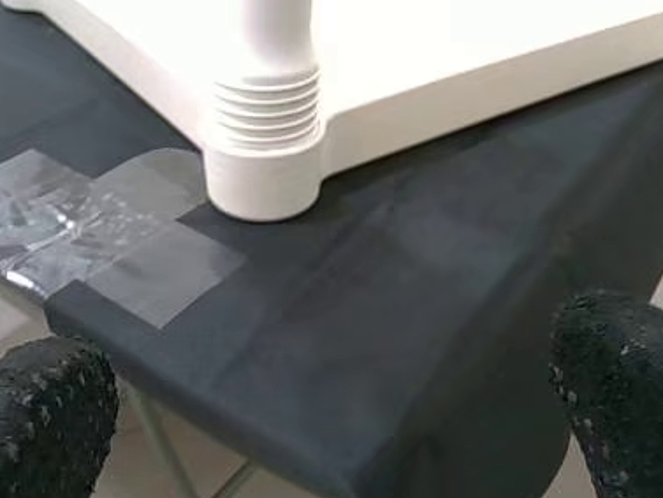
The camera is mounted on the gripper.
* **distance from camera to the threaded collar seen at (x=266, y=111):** 28.4 centimeters
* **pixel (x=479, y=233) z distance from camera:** 31.5 centimeters
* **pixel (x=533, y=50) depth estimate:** 38.6 centimeters
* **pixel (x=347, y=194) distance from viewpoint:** 33.1 centimeters
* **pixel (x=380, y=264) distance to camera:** 29.6 centimeters
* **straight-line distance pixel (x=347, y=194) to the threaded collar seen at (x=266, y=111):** 6.4 centimeters
